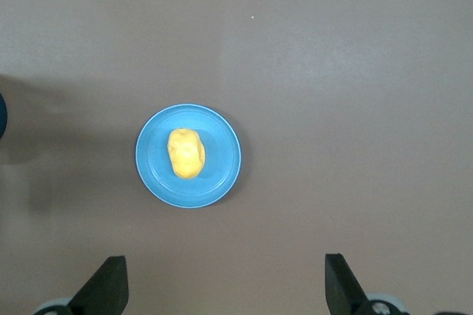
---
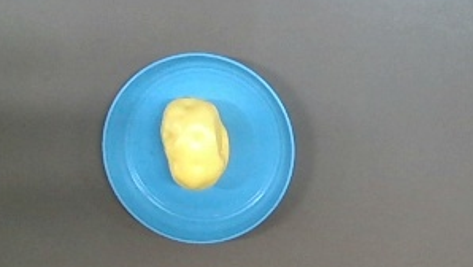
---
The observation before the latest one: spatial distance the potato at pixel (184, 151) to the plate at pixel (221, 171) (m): 0.09
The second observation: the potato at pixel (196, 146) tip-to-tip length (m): 0.09
